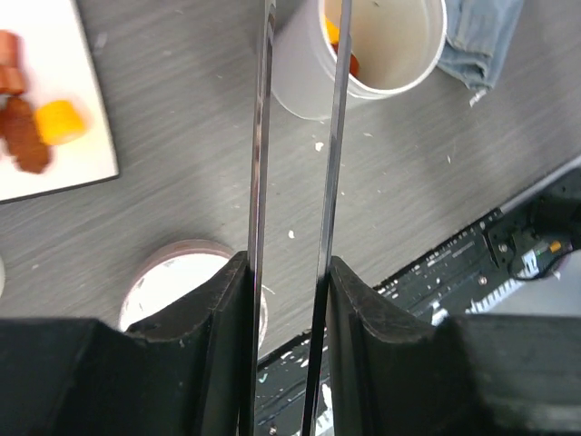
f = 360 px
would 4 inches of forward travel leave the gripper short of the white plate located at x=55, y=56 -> yes
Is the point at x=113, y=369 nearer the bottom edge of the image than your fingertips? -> Yes.
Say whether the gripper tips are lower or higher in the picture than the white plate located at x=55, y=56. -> The gripper tips are lower in the picture.
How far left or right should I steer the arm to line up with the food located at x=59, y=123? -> I'd say 19.3 centimeters to the left.
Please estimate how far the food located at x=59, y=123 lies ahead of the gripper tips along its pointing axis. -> Roughly 16.8 centimeters.
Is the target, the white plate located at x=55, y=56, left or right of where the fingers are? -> Hmm, left.
